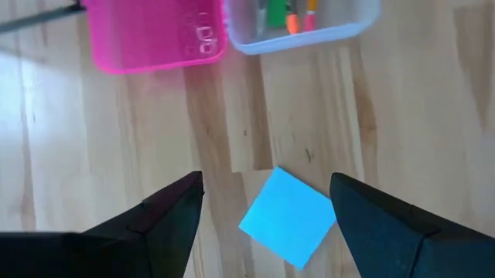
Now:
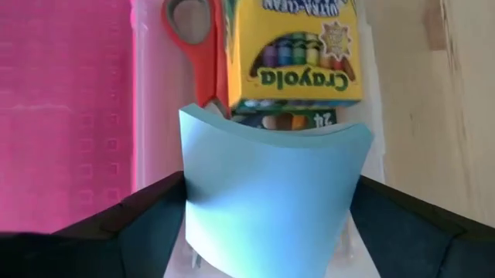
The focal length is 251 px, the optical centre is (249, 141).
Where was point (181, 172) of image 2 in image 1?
on the gripper
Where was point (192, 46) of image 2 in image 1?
out of view
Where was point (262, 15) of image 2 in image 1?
out of view
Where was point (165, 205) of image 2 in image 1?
on the gripper
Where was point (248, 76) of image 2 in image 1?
out of view
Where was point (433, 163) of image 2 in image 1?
out of view
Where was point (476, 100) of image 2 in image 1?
out of view
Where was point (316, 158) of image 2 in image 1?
out of view
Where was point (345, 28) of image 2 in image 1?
out of view
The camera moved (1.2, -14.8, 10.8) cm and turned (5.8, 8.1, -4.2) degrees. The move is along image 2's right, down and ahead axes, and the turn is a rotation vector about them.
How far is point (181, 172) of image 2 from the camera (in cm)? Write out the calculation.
Match in image 1: it moves with the camera, so can't triangulate
Estimated depth: about 10.3 cm
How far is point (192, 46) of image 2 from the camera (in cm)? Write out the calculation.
Match in image 1: out of view, so can't triangulate
Estimated depth: about 16.7 cm
